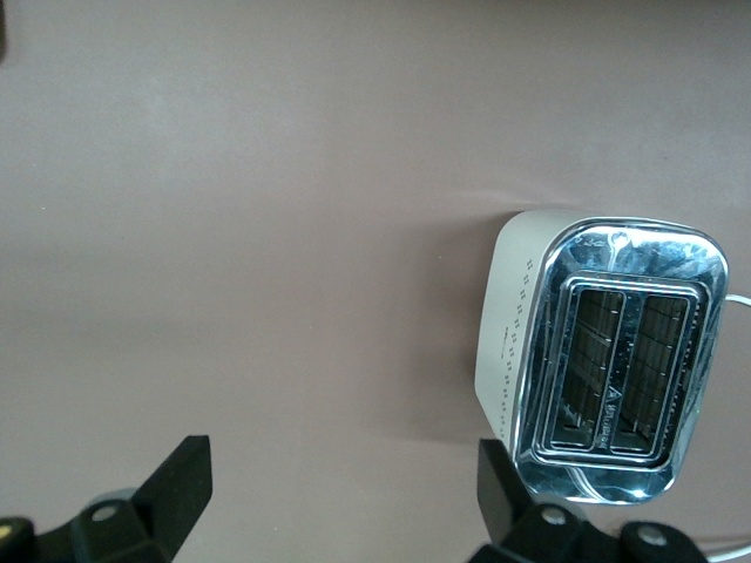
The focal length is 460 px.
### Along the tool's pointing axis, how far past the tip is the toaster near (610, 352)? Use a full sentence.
In the gripper's forward direction, the gap from the tips to the toaster near (610, 352) measures 0.200 metres.

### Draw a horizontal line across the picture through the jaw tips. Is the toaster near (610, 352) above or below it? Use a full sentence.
The toaster near (610, 352) appears above the jaw tips in the picture.

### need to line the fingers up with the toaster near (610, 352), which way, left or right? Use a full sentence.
To reach the toaster near (610, 352), the hand has to go right.

